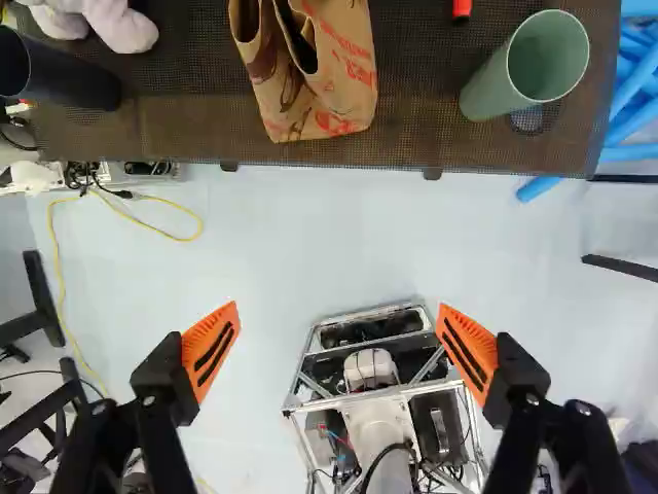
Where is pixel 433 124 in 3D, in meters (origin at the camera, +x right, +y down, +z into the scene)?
(0.163, -0.228, 0.418)

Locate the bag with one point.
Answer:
(329,89)

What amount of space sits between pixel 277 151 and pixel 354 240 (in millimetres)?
702

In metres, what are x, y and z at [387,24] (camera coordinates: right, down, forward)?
(0.078, -0.374, 0.385)

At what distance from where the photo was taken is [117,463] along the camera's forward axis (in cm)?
9.7

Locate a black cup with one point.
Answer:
(62,75)

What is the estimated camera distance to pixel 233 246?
118.0 cm

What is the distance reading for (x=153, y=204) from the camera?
3.799 ft

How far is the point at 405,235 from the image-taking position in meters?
1.087

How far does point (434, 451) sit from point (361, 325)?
1.716 ft

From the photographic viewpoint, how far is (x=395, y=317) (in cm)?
112.4

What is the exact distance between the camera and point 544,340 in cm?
117.3

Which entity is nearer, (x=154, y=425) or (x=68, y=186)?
(x=154, y=425)

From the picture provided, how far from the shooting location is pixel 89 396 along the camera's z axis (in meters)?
1.502

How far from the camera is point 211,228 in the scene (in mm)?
1164

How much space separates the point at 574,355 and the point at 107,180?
202.2cm

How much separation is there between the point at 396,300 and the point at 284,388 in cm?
82.8

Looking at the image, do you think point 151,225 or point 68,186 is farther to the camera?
point 151,225

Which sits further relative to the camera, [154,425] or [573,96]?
[573,96]
